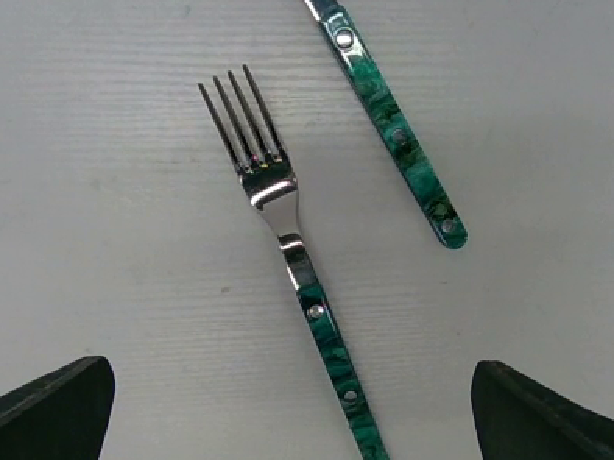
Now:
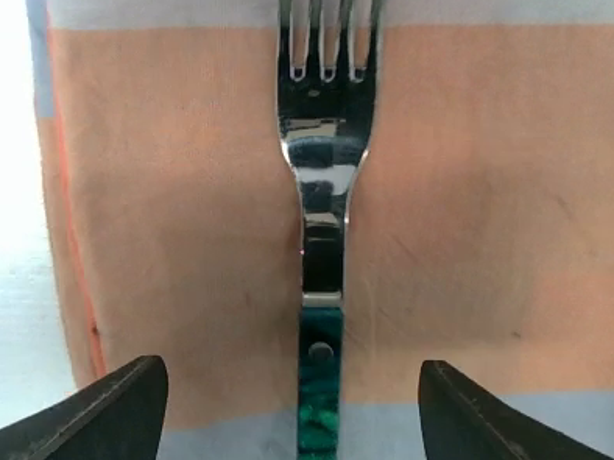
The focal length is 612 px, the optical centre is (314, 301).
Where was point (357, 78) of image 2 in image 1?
moved
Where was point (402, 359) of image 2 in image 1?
out of view
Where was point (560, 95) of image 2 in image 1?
out of view
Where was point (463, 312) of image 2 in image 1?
out of view
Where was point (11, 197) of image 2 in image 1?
out of view
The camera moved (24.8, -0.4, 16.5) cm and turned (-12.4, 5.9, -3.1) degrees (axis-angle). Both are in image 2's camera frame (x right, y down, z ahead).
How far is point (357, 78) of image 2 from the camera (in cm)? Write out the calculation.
In image 1: it moved, so can't triangulate
Estimated depth: about 14.0 cm
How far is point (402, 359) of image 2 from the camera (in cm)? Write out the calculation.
In image 1: out of view, so can't triangulate
Estimated depth: about 17.7 cm
